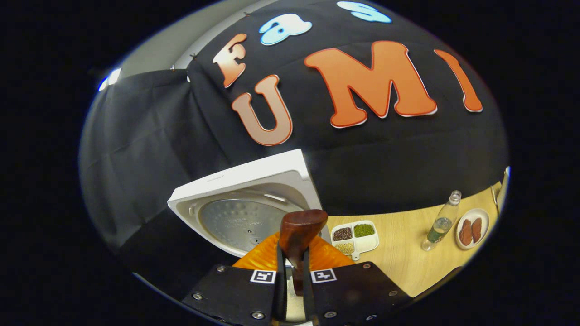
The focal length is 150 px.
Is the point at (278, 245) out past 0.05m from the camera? yes
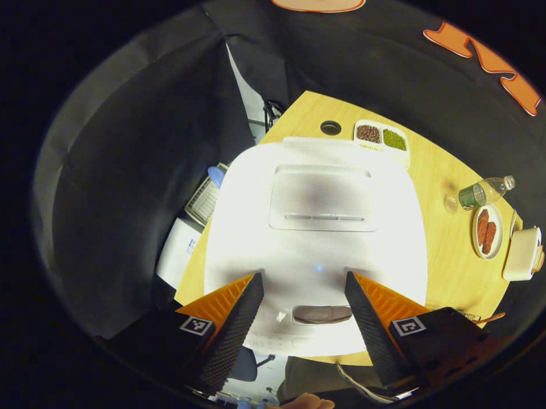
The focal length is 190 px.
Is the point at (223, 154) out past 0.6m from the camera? yes
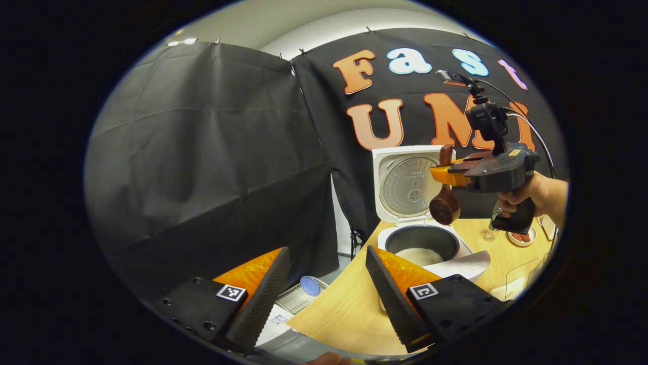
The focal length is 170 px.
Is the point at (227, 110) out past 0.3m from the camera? yes
